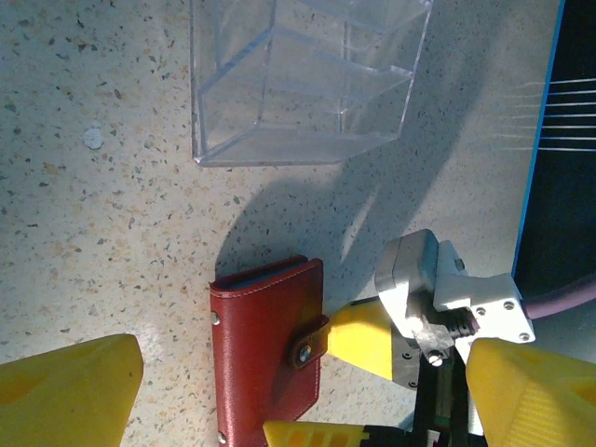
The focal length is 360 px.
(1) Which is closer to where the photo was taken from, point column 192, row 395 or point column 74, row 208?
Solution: point column 74, row 208
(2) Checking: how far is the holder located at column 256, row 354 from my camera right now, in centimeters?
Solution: 19
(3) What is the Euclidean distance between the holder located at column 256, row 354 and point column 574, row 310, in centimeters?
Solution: 66
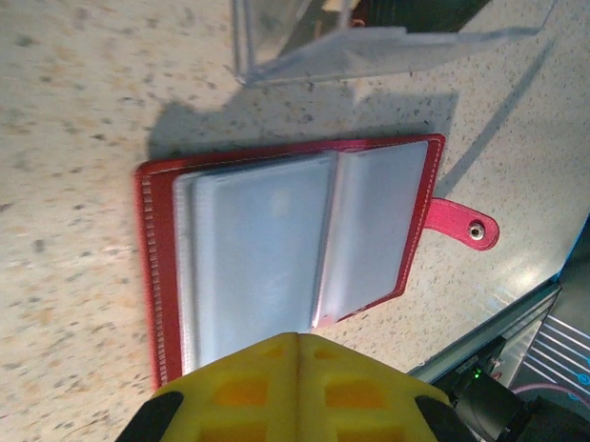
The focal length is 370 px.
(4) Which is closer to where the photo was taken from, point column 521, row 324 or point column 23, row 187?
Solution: point column 23, row 187
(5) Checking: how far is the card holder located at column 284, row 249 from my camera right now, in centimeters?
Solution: 15
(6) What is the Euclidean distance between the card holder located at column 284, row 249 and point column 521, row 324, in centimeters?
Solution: 55
